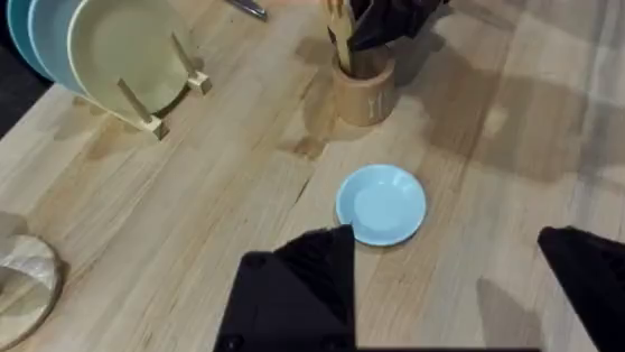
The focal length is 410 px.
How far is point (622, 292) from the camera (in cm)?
12.9
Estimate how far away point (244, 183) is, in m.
0.383
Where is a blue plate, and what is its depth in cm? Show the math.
Position in the image: (381, 204)
Opposite edges: (335, 205), (426, 205)
Size in pixels = 426 - 335 = 91 px
Actual size ≈ 7.9 cm
Distance from the camera = focal length * actual size / size in pixels = 410 * 7.9 / 91 = 35.6 cm
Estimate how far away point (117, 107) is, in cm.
37.3
